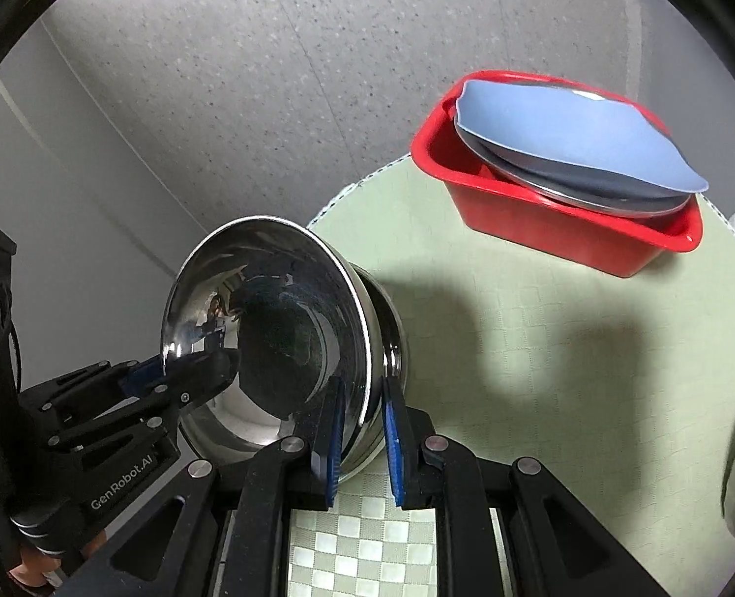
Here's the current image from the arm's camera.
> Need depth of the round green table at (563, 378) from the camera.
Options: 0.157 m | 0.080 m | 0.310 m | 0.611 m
0.157 m
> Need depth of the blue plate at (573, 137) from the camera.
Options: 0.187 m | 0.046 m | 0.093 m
0.187 m
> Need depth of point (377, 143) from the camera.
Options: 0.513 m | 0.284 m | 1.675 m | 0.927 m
0.927 m
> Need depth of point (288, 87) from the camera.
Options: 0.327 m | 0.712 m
0.712 m
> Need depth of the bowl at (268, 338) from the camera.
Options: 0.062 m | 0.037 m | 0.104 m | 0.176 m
0.176 m
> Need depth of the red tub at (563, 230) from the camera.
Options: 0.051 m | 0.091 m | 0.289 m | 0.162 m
0.162 m
